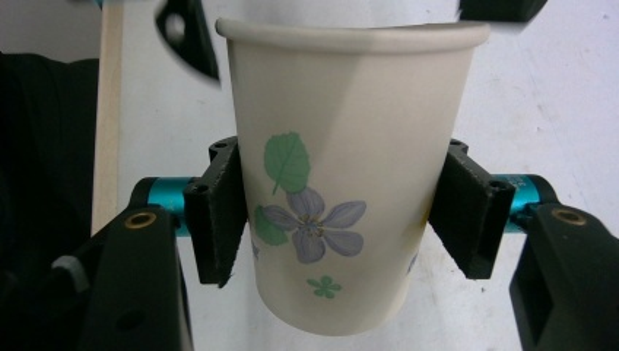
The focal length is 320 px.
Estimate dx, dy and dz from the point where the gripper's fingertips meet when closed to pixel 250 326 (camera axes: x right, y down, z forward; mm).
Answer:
(-38, 69, 46)

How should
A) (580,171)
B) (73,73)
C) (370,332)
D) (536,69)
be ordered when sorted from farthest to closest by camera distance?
(73,73)
(536,69)
(580,171)
(370,332)

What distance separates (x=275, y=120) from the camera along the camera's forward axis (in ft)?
0.227

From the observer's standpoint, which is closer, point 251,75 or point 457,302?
point 251,75

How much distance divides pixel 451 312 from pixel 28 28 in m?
1.165

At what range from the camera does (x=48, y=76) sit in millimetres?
279

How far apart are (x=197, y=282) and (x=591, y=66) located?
35.2 centimetres

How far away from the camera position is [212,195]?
0.237 feet

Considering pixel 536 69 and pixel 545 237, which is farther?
pixel 536 69

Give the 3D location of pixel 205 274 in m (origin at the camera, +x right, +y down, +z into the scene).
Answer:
(-0.026, 0.025, 0.080)

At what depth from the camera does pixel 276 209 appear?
8.2cm

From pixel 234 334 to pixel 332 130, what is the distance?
0.133m

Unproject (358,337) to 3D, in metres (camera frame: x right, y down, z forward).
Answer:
(0.026, 0.086, 0.167)

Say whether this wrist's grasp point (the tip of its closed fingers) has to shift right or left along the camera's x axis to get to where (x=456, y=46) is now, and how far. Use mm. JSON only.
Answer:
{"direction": "right", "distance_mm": 20}

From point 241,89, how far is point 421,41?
40 millimetres

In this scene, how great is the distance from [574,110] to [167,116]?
0.301m

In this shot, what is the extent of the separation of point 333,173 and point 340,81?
20 mm

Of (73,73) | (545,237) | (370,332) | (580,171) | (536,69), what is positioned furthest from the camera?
(73,73)

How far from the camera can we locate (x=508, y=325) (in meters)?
0.184

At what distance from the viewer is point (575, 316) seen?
4.8 centimetres

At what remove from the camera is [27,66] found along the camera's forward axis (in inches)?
10.89

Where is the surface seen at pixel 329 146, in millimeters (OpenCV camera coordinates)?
(4, -6, 67)

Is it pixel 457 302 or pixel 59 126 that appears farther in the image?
pixel 59 126

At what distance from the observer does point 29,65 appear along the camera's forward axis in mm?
278

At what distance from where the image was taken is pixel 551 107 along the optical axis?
0.808 ft

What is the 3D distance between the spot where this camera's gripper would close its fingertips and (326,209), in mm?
37

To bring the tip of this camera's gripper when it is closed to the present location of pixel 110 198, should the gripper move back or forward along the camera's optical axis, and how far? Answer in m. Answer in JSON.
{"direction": "forward", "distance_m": 0.052}
